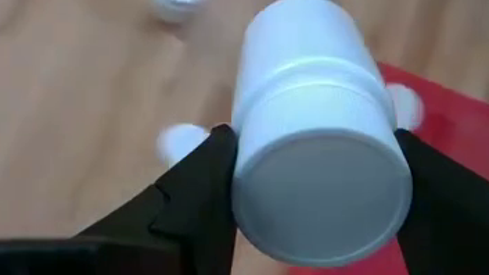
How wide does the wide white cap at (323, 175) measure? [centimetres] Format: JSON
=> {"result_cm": 3.2}
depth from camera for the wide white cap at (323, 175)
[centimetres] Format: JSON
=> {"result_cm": 8.4}
